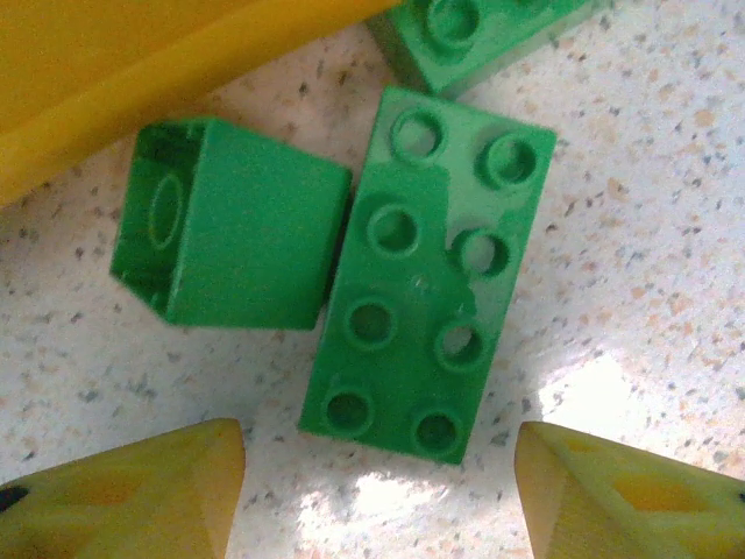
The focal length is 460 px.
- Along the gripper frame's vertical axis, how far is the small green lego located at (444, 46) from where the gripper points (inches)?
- up 2.9in
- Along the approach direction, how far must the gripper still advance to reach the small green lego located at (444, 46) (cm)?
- about 1.5cm
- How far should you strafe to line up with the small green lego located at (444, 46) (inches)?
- right 0.4in
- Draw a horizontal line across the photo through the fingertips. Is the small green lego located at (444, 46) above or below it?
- above
